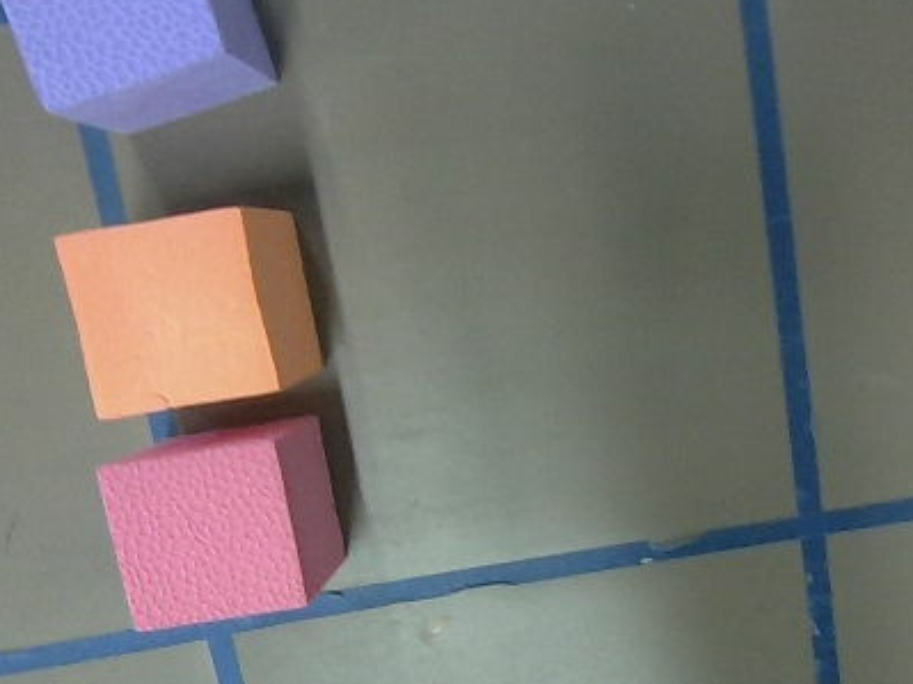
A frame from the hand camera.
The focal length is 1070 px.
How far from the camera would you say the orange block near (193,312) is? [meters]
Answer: about 0.346 m
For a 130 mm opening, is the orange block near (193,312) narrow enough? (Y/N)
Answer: Y
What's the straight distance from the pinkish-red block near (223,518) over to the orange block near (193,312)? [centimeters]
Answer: about 6.8 cm
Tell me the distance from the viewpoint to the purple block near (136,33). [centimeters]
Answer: about 32.0 cm
